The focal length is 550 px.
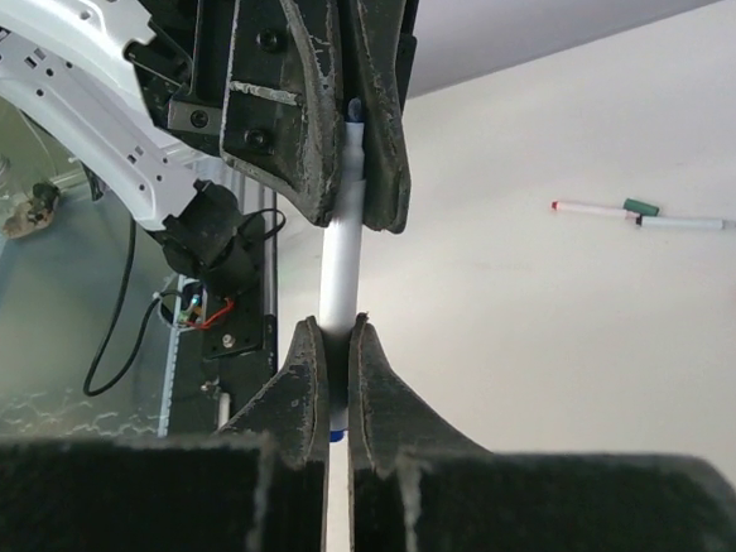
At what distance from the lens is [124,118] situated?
470mm

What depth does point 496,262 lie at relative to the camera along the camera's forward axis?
56.4 cm

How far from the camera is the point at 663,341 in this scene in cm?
47.2

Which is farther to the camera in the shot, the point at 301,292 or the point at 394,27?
the point at 301,292

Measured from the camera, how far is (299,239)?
662mm

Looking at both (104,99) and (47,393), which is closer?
(104,99)

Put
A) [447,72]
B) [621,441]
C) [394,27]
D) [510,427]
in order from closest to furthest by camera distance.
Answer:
[394,27], [621,441], [510,427], [447,72]

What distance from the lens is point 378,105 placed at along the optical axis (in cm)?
12.5

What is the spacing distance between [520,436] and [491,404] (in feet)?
0.118

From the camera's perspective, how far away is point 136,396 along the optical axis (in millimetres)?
593

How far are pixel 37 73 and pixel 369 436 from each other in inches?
18.37

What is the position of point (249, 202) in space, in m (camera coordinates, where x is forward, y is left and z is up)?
(0.723, 0.160, 0.098)

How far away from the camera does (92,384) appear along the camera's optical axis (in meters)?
0.621

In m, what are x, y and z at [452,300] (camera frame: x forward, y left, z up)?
(0.553, -0.084, -0.024)

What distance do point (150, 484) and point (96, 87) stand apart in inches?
19.84

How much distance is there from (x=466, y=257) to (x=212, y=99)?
0.426 m

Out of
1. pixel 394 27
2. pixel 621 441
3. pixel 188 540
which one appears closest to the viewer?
pixel 188 540

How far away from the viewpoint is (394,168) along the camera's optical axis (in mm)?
119

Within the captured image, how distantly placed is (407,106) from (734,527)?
0.754m

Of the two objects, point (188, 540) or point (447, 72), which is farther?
point (447, 72)

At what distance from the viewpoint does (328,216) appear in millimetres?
119

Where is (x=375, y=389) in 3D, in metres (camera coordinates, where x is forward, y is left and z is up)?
(0.096, -0.001, -0.020)

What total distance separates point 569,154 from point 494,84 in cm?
16.9
